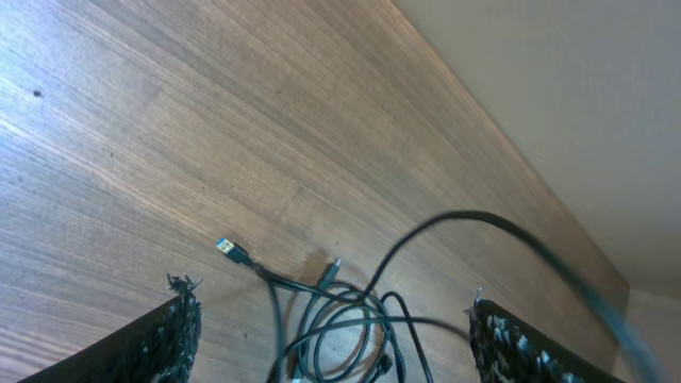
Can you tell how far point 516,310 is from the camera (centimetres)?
61 centimetres
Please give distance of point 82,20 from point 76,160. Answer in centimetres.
12 centimetres
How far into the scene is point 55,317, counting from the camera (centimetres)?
27 centimetres
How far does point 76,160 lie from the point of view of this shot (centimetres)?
28 centimetres
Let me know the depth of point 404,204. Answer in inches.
19 inches
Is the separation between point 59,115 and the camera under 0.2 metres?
No
